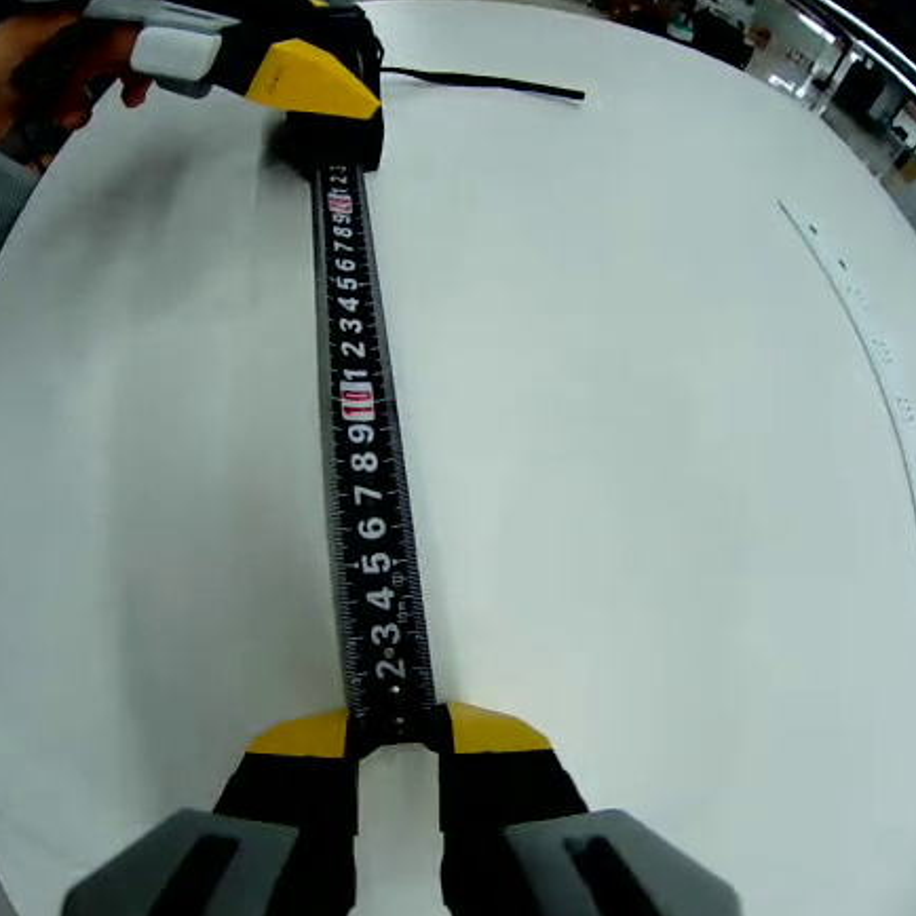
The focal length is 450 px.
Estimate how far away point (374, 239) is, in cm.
16.5
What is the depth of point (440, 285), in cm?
15.8
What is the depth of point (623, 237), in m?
0.17
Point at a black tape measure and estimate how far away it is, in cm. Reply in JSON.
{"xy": [376, 568], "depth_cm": 12.3}
